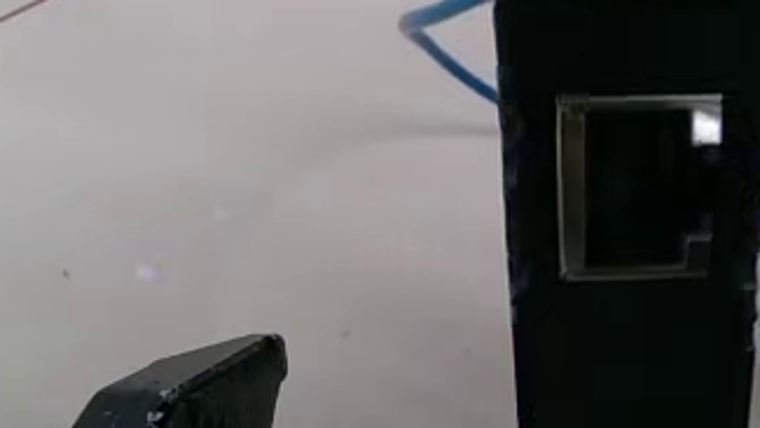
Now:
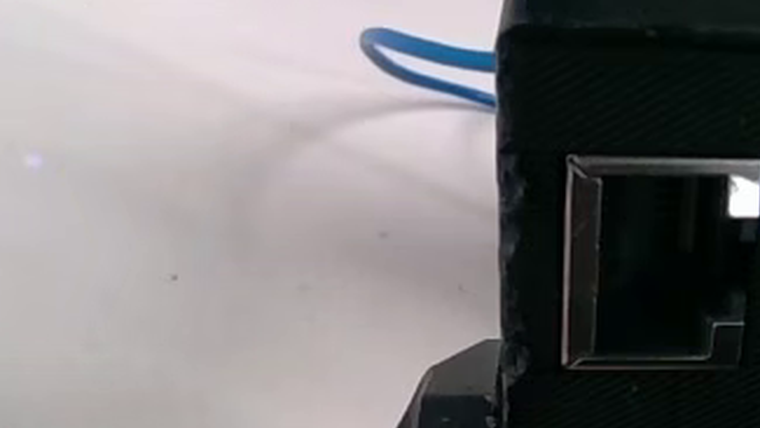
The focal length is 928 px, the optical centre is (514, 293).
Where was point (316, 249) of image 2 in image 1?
[478, 318]
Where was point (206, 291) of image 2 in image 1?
[374, 356]
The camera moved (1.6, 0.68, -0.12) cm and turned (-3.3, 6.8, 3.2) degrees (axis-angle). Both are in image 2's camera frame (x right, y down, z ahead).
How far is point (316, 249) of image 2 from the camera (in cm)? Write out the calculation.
Same point in image 1: (478, 318)
Lens distortion: small
With the camera's turn undone = (478, 318) rotated by (3.3, -6.8, -3.2) degrees = (367, 270)
Parallax in x = 367 - 316 = 51 px
Pixels from centre = 367 - 514 = -147 px
Depth = (focal length · move right - pixels from centre · move ahead) / parallax = (928 · 1.6 - (-147) · (-0.12)) / 51 = (1484.8 - 17.64) / 51 = 1467.16 / 51 = 28.8 cm
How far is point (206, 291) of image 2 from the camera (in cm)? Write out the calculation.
Same point in image 1: (374, 356)
Lens distortion: small
With the camera's turn undone = (374, 356) rotated by (3.3, -6.8, -3.2) degrees = (262, 314)
Parallax in x = 262 - 206 = 56 px
Pixels from centre = 262 - 514 = -252 px
Depth = (focal length · move right - pixels from centre · move ahead) / parallax = (928 · 1.6 - (-252) · (-0.12)) / 56 = (1484.8 - 30.24) / 56 = 1454.56 / 56 = 26.0 cm
